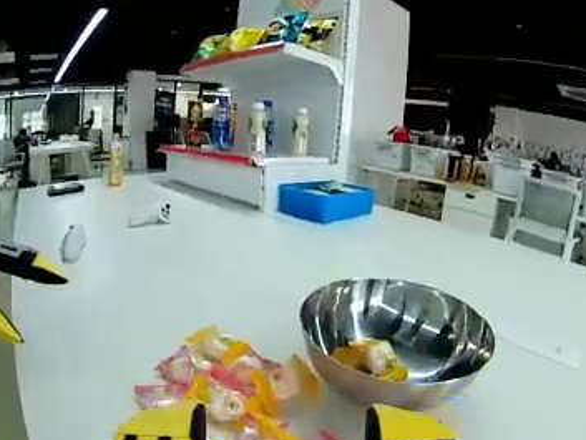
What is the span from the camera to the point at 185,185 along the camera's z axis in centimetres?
146.7

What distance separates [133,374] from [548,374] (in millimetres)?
523

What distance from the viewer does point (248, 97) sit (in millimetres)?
1461

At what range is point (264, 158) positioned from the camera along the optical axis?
1.043 m

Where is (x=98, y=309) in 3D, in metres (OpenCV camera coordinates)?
(-0.288, 0.129, 0.450)

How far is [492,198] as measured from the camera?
6.955ft

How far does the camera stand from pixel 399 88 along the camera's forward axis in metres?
3.345

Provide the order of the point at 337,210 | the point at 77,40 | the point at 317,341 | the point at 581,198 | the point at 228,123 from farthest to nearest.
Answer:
the point at 77,40, the point at 581,198, the point at 228,123, the point at 337,210, the point at 317,341

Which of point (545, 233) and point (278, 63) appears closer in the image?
point (278, 63)

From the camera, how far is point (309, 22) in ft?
3.754

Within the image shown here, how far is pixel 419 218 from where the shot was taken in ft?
3.801

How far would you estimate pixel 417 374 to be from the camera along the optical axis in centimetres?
34.5

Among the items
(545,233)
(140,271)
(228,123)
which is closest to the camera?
(140,271)

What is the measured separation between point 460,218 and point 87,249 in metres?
2.308

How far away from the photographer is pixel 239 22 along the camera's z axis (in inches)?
61.67

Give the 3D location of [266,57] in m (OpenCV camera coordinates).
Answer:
(-0.087, -0.538, 1.068)

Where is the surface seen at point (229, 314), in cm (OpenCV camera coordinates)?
(-9.0, 13.5, 48.3)

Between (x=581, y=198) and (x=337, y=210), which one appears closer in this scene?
(x=337, y=210)

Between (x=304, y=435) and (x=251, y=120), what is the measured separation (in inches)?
39.67

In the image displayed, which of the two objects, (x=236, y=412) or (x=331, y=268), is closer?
(x=236, y=412)

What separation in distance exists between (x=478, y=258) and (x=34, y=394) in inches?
36.11

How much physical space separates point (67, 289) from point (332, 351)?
1.453ft

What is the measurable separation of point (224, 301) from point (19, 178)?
6809mm
